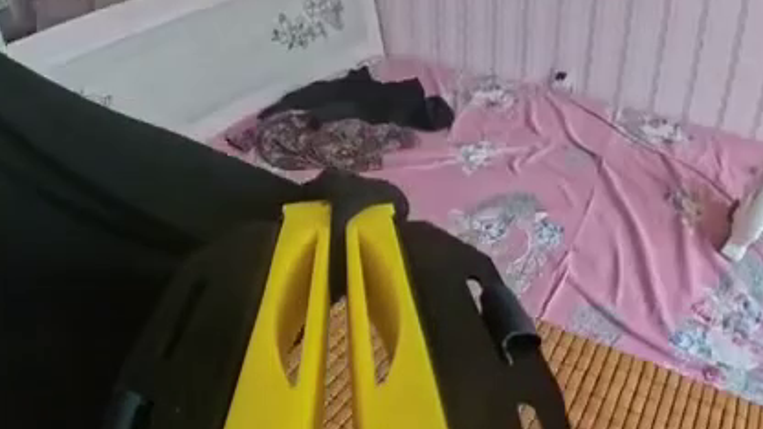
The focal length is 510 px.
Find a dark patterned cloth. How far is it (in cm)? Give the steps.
Pixel: (285, 140)
Edges: (228, 141), (413, 141)
Size in pixels = 413 − 228 = 185 px
Actual size ≈ 58.3 cm
Depth = focal length × actual size / size in pixels = 510 × 58.3 / 185 = 160.7 cm
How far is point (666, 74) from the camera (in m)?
1.51
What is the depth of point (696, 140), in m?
1.40
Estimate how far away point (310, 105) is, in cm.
166.2
